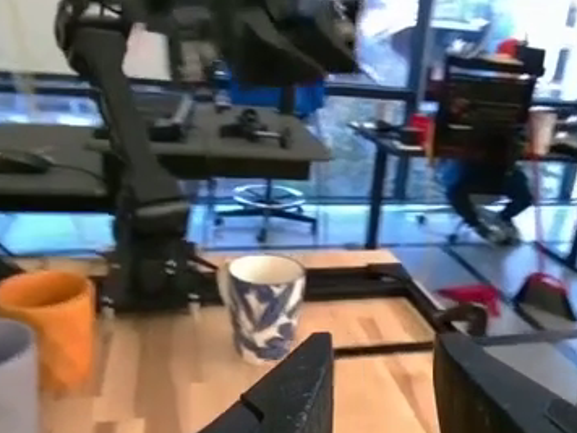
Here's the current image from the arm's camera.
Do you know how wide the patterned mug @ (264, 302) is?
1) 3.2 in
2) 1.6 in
1)
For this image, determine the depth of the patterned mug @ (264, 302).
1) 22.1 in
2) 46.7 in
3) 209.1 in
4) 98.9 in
1)
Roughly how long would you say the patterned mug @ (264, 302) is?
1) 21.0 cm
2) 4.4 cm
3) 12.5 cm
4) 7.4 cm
3)
